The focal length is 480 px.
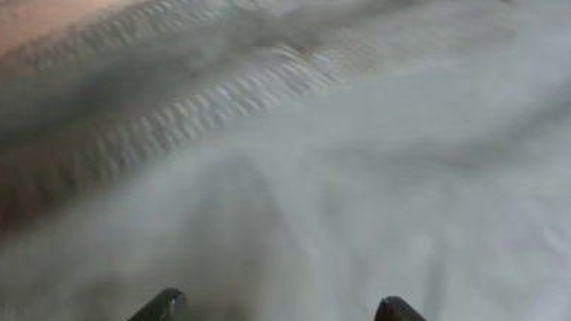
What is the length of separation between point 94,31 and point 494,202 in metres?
0.18

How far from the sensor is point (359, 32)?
0.18 meters

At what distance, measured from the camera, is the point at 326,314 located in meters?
0.19

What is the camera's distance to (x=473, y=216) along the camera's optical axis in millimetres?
212

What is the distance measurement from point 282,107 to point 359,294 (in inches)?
3.25

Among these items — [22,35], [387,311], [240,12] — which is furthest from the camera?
[240,12]

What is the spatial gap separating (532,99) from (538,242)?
2.69 inches

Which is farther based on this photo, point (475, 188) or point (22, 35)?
point (475, 188)

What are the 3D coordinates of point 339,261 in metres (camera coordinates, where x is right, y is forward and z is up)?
(0.021, 0.189, -0.040)

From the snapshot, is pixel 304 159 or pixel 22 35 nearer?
pixel 22 35

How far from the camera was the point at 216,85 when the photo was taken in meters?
0.17

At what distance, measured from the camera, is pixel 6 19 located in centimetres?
14.4

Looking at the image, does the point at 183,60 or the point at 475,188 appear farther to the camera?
the point at 475,188

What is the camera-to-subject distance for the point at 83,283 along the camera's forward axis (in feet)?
0.52

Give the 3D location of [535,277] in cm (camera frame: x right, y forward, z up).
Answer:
(12.0, 22.8, -5.6)

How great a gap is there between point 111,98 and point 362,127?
0.09 meters

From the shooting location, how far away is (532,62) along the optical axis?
21.4 cm

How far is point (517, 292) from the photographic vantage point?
22.5 centimetres

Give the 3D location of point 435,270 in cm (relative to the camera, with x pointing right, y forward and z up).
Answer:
(6.6, 20.8, -4.8)

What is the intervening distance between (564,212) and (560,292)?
0.04 m

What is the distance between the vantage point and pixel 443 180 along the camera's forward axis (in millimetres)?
204

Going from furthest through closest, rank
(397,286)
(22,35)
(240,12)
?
(397,286) → (240,12) → (22,35)

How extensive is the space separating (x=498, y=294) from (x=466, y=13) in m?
0.13
